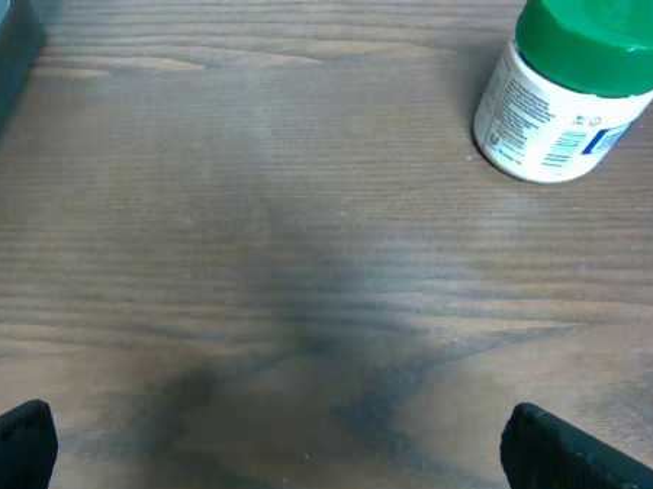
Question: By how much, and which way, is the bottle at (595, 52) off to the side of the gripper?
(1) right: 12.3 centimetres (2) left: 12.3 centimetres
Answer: 1

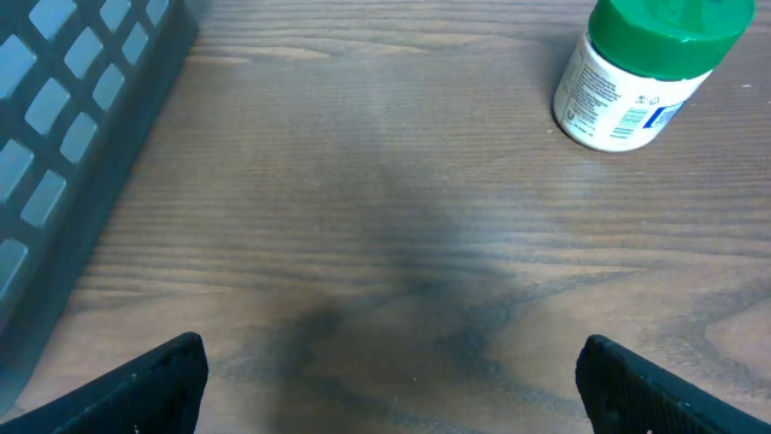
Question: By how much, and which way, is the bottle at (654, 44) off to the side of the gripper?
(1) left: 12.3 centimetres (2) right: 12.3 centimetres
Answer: 2

